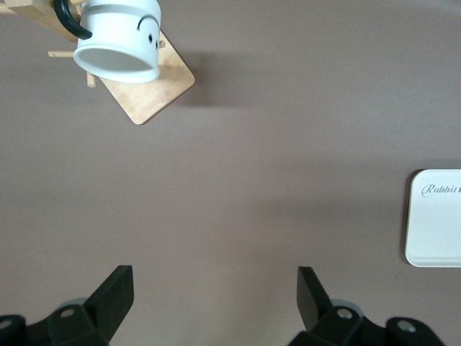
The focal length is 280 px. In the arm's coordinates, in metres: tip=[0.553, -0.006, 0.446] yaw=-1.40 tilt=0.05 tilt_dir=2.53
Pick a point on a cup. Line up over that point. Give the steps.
Cup: pixel (119, 43)
Going straight down, the gripper lands at: (235, 179)
Gap right in the picture: about -0.111 m
Gap up in the picture: about 0.187 m
Picture right, in the arm's axes = (cos(yaw), sin(yaw)) = (cos(-1.40), sin(-1.40)) = (0.170, -0.985)
Picture up, in the arm's axes = (-sin(yaw), cos(yaw)) = (0.985, 0.170)
Move = gap right * picture right + gap up * picture up = -0.111 * (0.170, -0.985) + 0.187 * (0.985, 0.170) = (0.165, 0.141) m
Target = tip + move = (0.553, -0.006) + (0.165, 0.141) = (0.718, 0.135) m
Length of the move = sqrt(0.165^2 + 0.141^2) = 0.217 m
Lined up already (within 0.02 m)? 0.217 >= 0.02, so no
